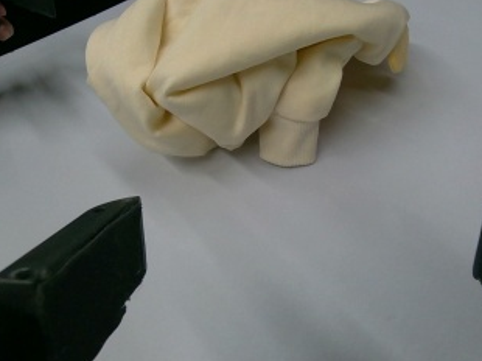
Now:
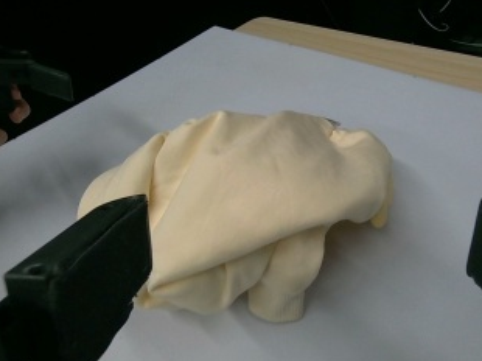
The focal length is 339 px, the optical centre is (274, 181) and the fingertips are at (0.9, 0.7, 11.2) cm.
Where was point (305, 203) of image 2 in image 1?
[326, 12]
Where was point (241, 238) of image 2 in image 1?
[261, 40]
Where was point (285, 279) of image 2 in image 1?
[301, 102]
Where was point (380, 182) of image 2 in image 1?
[400, 11]
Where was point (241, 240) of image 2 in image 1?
[261, 41]
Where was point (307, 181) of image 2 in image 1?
out of view
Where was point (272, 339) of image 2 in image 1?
[283, 185]
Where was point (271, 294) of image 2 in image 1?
[284, 131]
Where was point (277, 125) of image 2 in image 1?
out of view
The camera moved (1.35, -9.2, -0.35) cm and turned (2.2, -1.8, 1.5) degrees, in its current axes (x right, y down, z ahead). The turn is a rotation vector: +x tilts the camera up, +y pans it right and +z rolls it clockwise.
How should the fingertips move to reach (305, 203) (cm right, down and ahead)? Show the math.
In image 1: (326, 12)
Lens distortion: small
With the camera's turn undone = (326, 12) rotated by (-2.2, 1.8, -1.5) degrees = (332, 26)
Shift in y = 26 - 203 = -177 px
Pixels from centre = 26 - 181 = -155 px
Depth = (focal length · move down - pixels from centre · move ahead) / shift = (339 · (-9.2) - (-155) · (-0.35)) / (-177) = (-3118.8 - 54.25) / (-177) = -3173.05 / (-177) = 17.9 cm
Right of the camera = (x - centre x) · depth / focal length = (305 - 274) · 17.9 / 339 = 1.6 cm
Down from the camera = (y - centre y) · depth / focal length = (203 - 181) · 17.9 / 339 = 1.2 cm
Offset = (right, down, depth) - fingertips = (1.6, 1.2, 17.9) - (0.9, 0.7, 11.2) = (0.7, 0.5, 6.7) cm
Between the fingers? no
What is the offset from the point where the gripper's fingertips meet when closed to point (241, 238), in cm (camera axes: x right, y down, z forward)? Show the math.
In image 1: (261, 40)
Lens distortion: small
With the camera's turn undone = (261, 40) rotated by (-2.2, 1.8, -1.5) degrees = (268, 55)
Shift in y = 55 - 238 = -183 px
Pixels from centre = 55 - 181 = -126 px
Depth = (focal length · move down - pixels from centre · move ahead) / shift = (339 · (-9.2) - (-126) · (-0.35)) / (-183) = (-3118.8 - 44.1) / (-183) = -3162.9 / (-183) = 17.3 cm
Right of the camera = (x - centre x) · depth / focal length = (241 - 274) · 17.3 / 339 = -1.7 cm
Down from the camera = (y - centre y) · depth / focal length = (238 - 181) · 17.3 / 339 = 2.9 cm
Offset = (right, down, depth) - fingertips = (-1.7, 2.9, 17.3) - (0.9, 0.7, 11.2) = (-2.6, 2.2, 6.1) cm
Between the fingers? no
